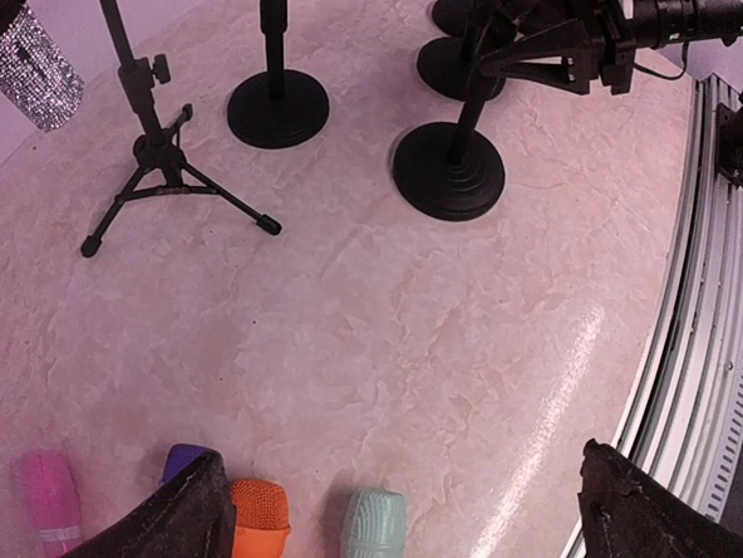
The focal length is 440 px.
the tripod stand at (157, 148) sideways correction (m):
left: 0.197
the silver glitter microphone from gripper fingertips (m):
0.238
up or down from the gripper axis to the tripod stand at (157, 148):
up
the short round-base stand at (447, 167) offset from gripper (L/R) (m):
right: 0.045
